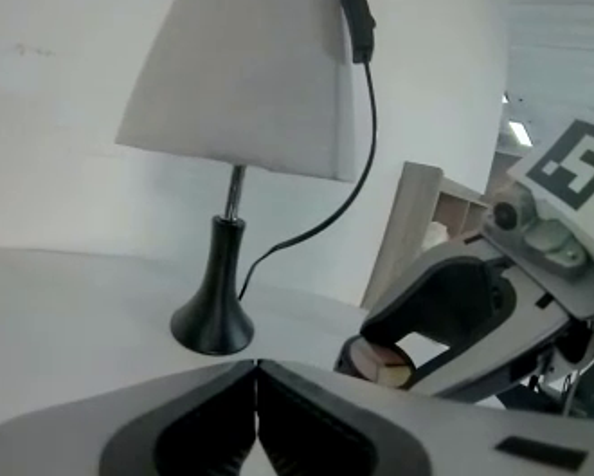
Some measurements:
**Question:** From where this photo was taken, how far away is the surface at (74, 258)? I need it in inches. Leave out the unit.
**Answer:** 13.5

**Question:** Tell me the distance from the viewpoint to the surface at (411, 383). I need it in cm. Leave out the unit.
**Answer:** 13.0

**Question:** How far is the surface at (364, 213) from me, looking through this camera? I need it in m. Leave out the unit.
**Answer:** 0.804

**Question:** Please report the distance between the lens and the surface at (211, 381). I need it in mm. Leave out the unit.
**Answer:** 86

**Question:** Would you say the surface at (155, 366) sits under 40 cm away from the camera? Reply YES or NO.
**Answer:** YES.

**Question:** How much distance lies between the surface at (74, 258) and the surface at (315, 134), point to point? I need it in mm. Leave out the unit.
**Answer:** 418

